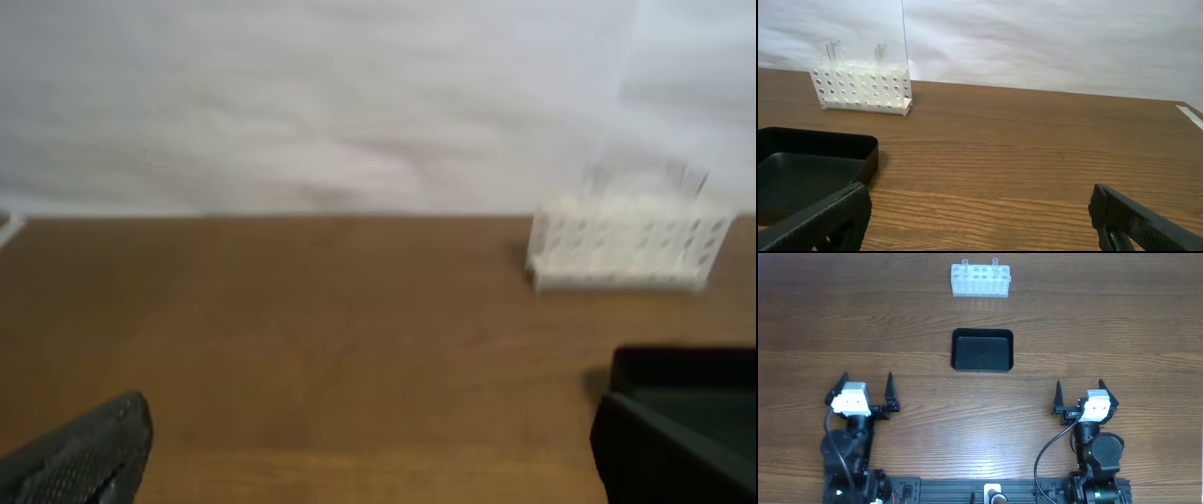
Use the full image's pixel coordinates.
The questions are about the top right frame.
> nearest to the jaws — the tray at (806, 173) or the rack at (862, 85)?
(1) the tray
(2) the rack
1
